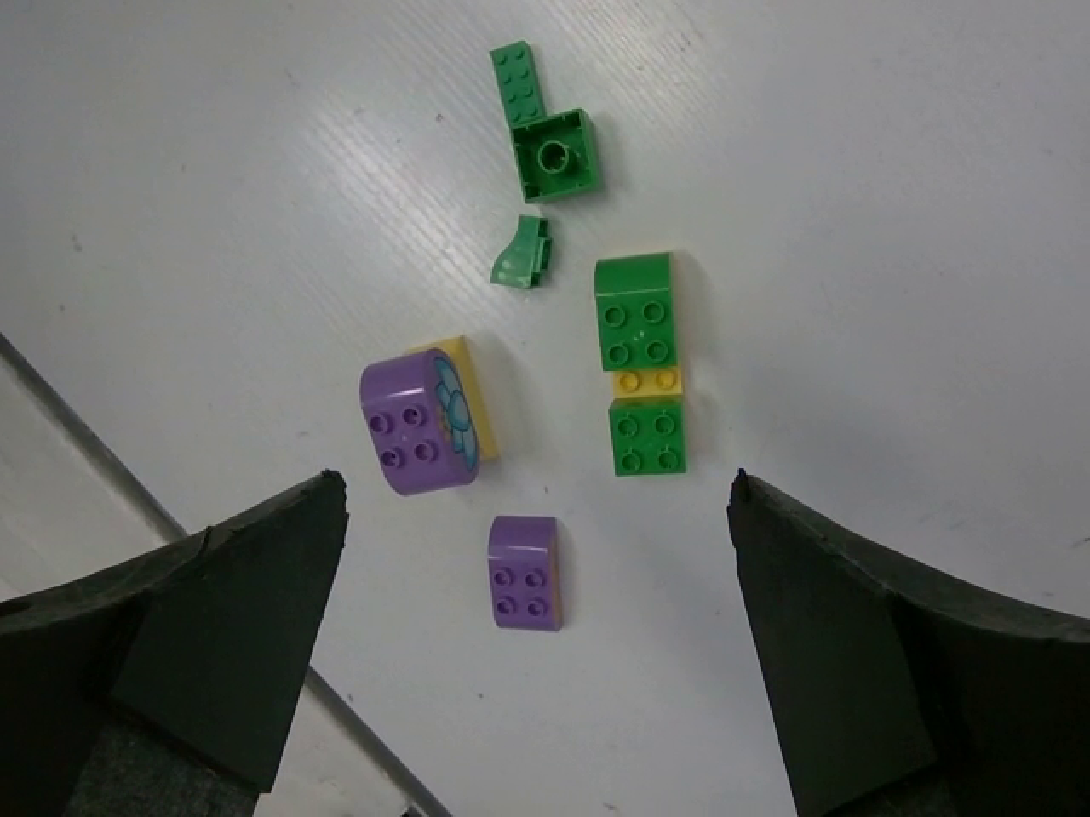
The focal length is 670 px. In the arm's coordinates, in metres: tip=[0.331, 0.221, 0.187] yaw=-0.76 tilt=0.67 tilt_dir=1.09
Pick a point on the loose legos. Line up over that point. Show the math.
Loose legos: at (634, 310)
Going straight down, the gripper lands at: (622, 370)
Gap right in the image: about 0.005 m
Gap up in the image: about 0.025 m
Image right, in the arm's axes = (cos(yaw), sin(yaw)) = (cos(-0.76), sin(-0.76)) = (0.725, -0.689)
Image up, in the arm's axes = (-sin(yaw), cos(yaw)) = (0.689, 0.725)
Move = gap right * image right + gap up * image up = 0.005 * (0.725, -0.689) + 0.025 * (0.689, 0.725) = (0.021, 0.015) m
New position = tip + move = (0.331, 0.221) + (0.021, 0.015) = (0.352, 0.236) m
Length of the move = sqrt(0.021^2 + 0.015^2) = 0.026 m
Lined up before the move (within 0.02 m)? 0.026 >= 0.02, so no
